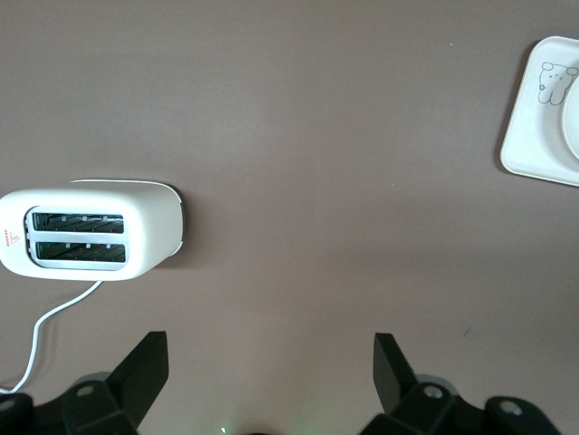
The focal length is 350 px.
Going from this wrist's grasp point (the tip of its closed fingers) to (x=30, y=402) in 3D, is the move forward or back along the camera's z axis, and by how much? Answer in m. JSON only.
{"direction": "back", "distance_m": 0.053}

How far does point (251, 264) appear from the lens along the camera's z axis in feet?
2.116

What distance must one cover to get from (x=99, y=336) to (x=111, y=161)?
1.117 feet

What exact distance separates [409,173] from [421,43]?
21.3cm

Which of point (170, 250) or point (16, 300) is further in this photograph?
point (16, 300)

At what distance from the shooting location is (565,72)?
1.863 feet

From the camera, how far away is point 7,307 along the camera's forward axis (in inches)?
26.48

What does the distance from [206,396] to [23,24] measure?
0.739m

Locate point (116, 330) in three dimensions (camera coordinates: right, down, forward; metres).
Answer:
(-0.342, 0.211, 0.676)

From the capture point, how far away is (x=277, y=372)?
68.3 centimetres

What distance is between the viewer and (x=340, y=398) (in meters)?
0.689

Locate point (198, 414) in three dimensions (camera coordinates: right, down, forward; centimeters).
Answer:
(-18.9, 39.0, 70.3)

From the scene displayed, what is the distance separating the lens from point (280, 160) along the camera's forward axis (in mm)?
610

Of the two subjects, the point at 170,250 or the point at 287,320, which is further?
the point at 287,320

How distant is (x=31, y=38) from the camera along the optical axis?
0.585m

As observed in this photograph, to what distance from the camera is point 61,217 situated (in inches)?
20.80

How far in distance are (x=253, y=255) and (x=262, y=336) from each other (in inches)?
6.37

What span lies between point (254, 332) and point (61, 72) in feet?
1.872

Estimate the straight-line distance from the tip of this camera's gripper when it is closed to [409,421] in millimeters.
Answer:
86

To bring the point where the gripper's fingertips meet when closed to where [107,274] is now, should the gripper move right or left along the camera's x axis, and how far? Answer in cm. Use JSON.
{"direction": "left", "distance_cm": 25.1}

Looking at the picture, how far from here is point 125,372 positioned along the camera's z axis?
0.118 meters

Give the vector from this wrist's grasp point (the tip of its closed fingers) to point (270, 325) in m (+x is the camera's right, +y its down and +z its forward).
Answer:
(-0.030, 0.136, 0.502)

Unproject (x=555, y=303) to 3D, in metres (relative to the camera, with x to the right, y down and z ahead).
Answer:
(0.489, 0.151, 0.644)

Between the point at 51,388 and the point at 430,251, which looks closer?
the point at 430,251

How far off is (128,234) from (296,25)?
420 mm
